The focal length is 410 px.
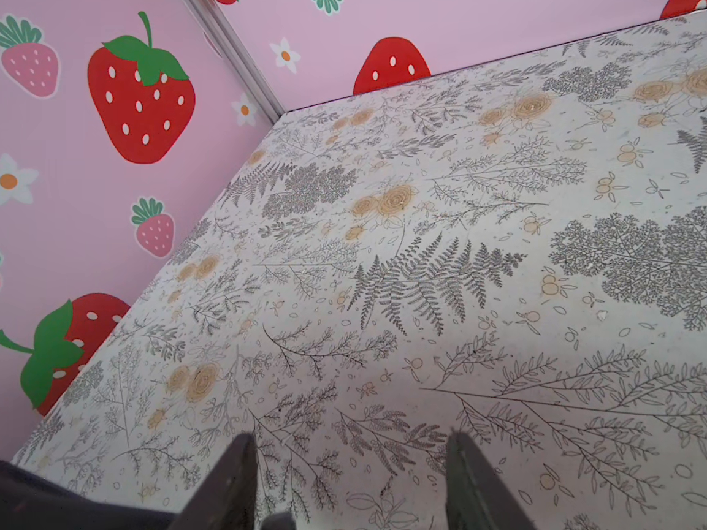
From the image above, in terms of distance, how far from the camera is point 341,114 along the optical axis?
65.7 centimetres

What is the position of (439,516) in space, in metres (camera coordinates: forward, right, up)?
(0.251, 0.050, -0.134)

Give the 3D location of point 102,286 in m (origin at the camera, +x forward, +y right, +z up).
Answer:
(0.633, -0.381, -0.028)

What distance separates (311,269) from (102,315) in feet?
1.29

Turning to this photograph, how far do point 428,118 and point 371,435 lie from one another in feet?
1.21

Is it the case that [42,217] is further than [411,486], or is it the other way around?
[42,217]

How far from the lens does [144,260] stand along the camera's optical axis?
0.68 meters

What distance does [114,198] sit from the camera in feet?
2.08

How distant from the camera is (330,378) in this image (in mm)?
348

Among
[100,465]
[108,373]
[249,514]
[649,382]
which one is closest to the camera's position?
[249,514]

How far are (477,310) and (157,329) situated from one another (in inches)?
15.90

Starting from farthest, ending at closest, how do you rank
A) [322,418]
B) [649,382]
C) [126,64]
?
[126,64], [322,418], [649,382]

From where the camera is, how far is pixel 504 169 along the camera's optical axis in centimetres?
39.4

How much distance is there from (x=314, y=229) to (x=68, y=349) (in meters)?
0.41

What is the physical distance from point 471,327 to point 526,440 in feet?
0.27

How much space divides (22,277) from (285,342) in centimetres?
41.2

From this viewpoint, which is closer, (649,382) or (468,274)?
(649,382)

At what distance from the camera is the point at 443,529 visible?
0.25 meters

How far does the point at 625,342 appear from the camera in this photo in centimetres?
25.4

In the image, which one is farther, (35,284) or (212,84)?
(212,84)

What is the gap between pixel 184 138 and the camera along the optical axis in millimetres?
713

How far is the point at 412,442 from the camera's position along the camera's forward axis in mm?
284

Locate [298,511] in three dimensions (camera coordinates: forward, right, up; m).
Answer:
(0.296, -0.037, -0.154)
